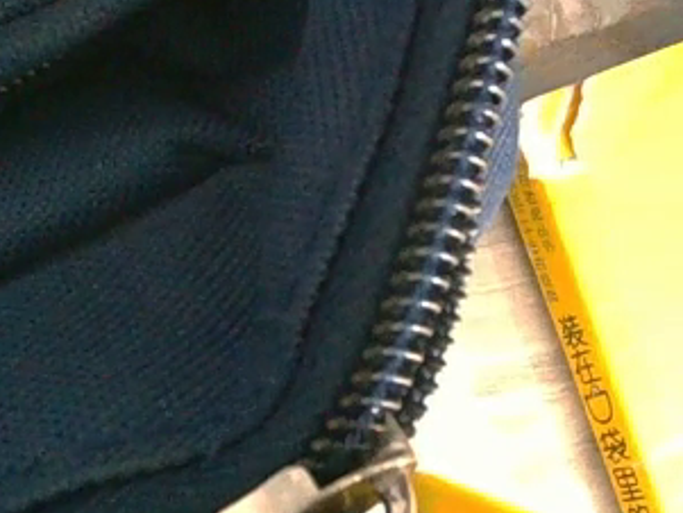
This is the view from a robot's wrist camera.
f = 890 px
**Please report the distance between the lens and pixel (681, 155). Answer in inches.**
6.4 in.

**I want to know how far pixel (557, 216) is from the camera. Answer in inches.**
6.2 in.

**Is pixel (611, 246) less than 4 in away from where the picture was taken? (yes/no)**
No.

**Need depth of pixel (525, 348) from the camera. Answer in inches.**
6.6 in.

